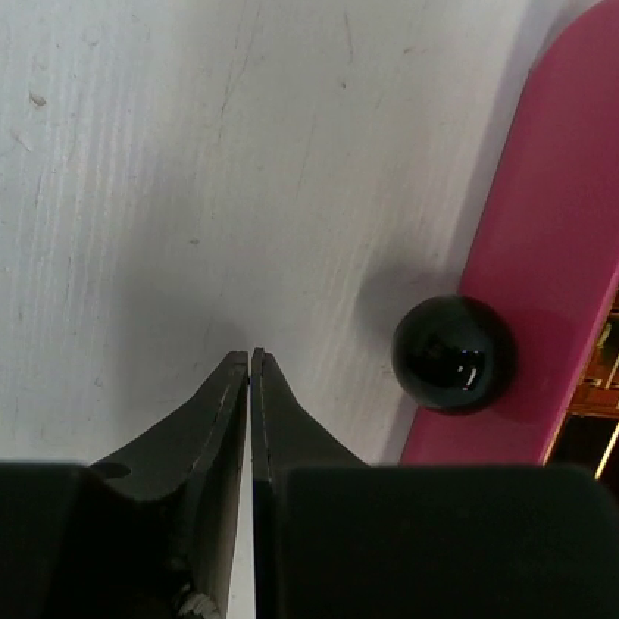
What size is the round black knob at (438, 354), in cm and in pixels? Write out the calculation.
Actual span ≈ 2.9 cm
Edges: (393, 354), (515, 354)
Span in pixels = 515 - 393 = 122 px
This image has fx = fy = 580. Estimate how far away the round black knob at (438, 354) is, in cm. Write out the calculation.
Depth = focal length * actual span / span in pixels = 580 * 2.9 / 122 = 13.8 cm
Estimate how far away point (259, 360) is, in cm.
13.4
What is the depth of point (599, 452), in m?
0.164
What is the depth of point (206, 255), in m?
0.141
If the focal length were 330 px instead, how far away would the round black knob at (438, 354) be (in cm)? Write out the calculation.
Depth = focal length * actual span / span in pixels = 330 * 2.9 / 122 = 7.8 cm
